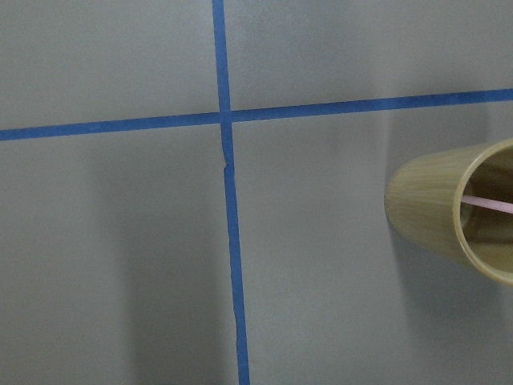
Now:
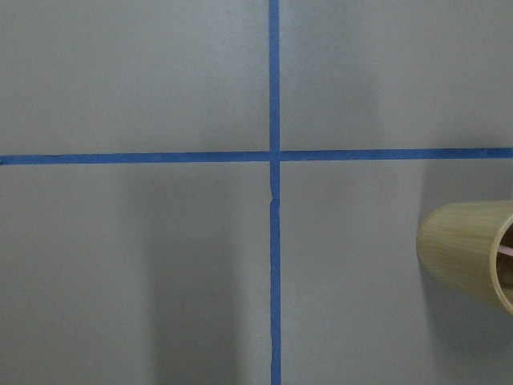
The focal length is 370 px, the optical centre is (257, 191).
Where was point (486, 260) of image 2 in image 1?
[449, 211]
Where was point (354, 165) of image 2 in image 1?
[313, 122]
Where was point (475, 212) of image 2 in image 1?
[441, 161]
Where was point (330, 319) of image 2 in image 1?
[296, 290]
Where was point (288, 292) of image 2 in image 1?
[250, 264]
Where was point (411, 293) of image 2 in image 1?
[381, 256]
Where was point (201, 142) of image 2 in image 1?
[143, 107]
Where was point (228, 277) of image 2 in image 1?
[183, 253]
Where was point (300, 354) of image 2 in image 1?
[266, 329]
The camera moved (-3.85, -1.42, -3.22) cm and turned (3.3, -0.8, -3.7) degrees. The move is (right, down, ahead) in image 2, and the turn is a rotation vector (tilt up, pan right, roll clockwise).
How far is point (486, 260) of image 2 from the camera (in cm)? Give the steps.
Match in image 1: (449, 211)
Lens distortion: small
Without the rotation = (449, 211) rotated by (-3.3, 0.8, 3.7) degrees = (454, 245)
Disparity in x = 454 − 486 = -32 px
Pixels from centre = 454 − 257 = 197 px
Depth = (focal length × move right − pixels from centre × move ahead) ÷ disparity = (370 × (-3.85) − 197 × (-3.22)) ÷ (-32) = (-1424.5 − (-634.34)) ÷ (-32) = -790.16 ÷ (-32) = 24.7 cm
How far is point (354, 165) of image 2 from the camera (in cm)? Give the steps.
Match in image 1: (313, 122)
Lens distortion: small
Without the rotation = (313, 122) rotated by (-3.3, 0.8, 3.7) degrees = (321, 148)
Disparity in x = 321 − 354 = -33 px
Pixels from centre = 321 − 257 = 64 px
Depth = (focal length × move right − pixels from centre × move ahead) ÷ disparity = (370 × (-3.85) − 64 × (-3.22)) ÷ (-33) = (-1424.5 − (-206.08)) ÷ (-33) = -1218.42 ÷ (-33) = 36.9 cm
